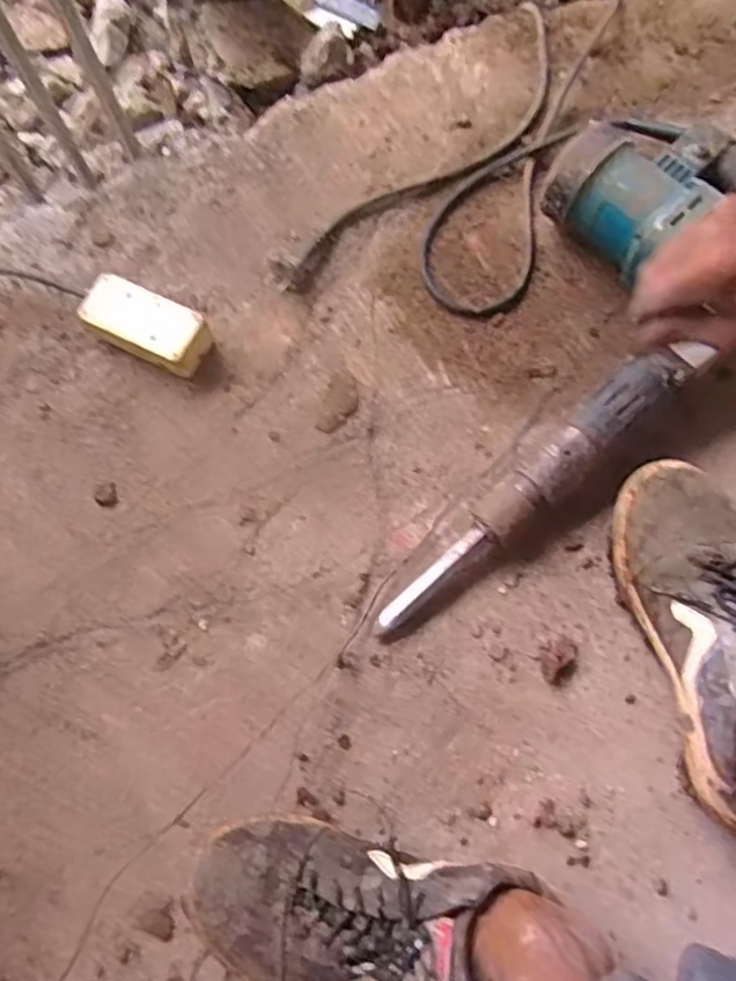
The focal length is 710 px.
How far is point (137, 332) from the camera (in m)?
0.65
